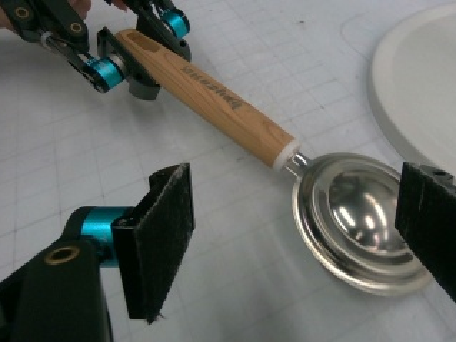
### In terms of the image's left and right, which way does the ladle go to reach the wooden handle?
left

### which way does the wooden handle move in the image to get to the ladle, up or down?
down

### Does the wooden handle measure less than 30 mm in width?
yes

